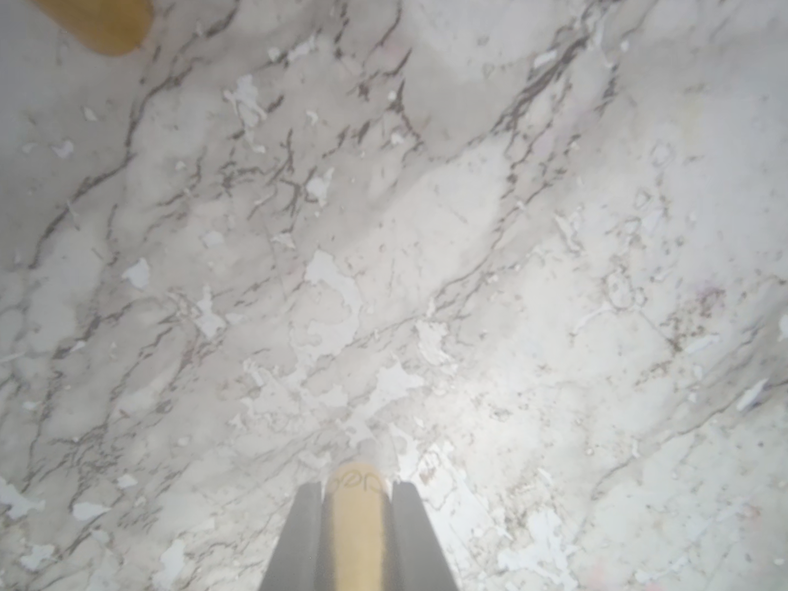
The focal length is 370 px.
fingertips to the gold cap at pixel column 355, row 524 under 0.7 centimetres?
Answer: No.
